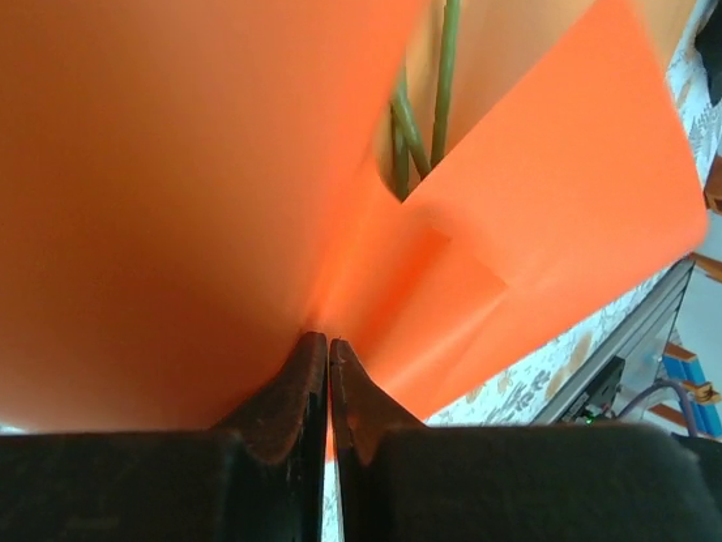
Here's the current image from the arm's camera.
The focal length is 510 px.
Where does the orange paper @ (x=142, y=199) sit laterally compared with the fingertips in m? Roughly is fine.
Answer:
0.04 to the left
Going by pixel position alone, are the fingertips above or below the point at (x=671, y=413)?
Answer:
above
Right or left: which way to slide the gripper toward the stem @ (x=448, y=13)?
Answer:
right
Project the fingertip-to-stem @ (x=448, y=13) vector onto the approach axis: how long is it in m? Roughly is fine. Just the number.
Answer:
0.08
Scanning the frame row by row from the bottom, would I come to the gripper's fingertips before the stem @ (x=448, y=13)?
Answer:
yes
